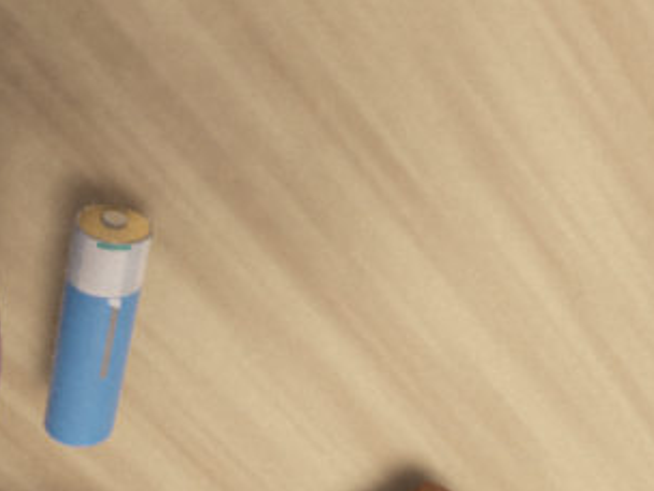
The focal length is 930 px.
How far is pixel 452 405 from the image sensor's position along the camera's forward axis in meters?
0.20

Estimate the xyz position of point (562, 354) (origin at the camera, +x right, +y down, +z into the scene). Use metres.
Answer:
(0.050, 0.023, 0.193)

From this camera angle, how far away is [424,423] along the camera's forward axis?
0.20m

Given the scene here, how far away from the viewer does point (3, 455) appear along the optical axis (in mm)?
216

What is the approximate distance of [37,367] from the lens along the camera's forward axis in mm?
203

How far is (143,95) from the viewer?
17.1cm

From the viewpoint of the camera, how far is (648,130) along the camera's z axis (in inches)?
6.62

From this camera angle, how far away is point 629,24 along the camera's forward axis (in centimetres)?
15.9

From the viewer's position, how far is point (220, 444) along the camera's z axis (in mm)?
211

